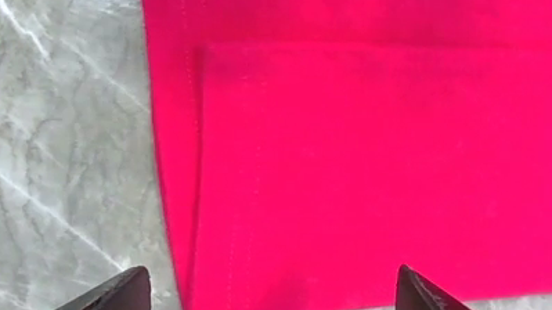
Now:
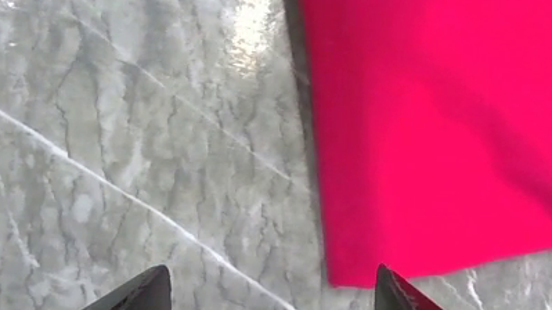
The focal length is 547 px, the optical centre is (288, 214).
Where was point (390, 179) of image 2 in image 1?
out of view
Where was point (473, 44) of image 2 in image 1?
out of view
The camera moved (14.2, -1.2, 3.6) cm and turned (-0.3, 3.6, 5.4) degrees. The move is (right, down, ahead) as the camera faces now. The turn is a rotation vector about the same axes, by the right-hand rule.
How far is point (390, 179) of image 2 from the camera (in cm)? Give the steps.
Same point in image 1: out of view, so can't triangulate
Depth: about 20.7 cm
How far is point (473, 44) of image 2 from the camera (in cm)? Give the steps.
Same point in image 1: out of view, so can't triangulate
Depth: about 20.3 cm
